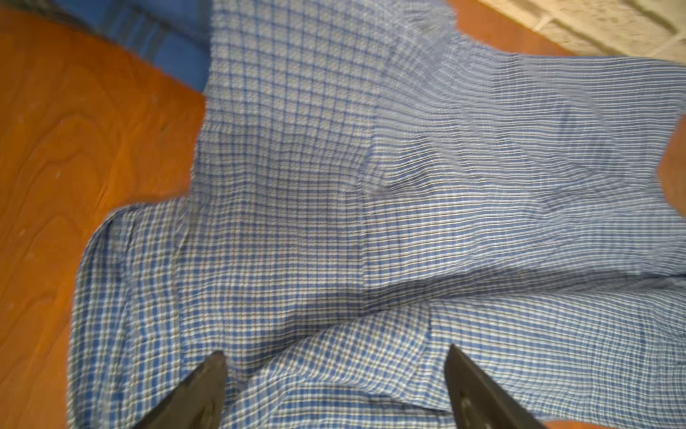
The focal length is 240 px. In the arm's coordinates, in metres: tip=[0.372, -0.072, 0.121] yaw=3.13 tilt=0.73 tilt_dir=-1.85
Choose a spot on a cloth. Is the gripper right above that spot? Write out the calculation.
Cloth: pixel (425, 200)
Going straight down, the gripper lands at: (306, 321)
Error right in the image ≈ 0.104 m
Error up in the image ≈ 0.095 m
Image right, in the arm's axes = (cos(yaw), sin(yaw)) = (cos(3.13), sin(3.13)) = (-1.000, 0.012)
Image up, in the arm's axes = (-sin(yaw), cos(yaw)) = (-0.012, -1.000)
Move = error right × image right + error up × image up = 0.104 × (-1.000, 0.012) + 0.095 × (-0.012, -1.000) = (-0.105, -0.094) m
New position = tip + move = (0.372, -0.072) + (-0.105, -0.094) = (0.267, -0.166) m
Distance to move = √((-0.105)² + (-0.094)²) = 0.141 m
Lined up (within 0.02 m)? 0.141 ≥ 0.02, so no
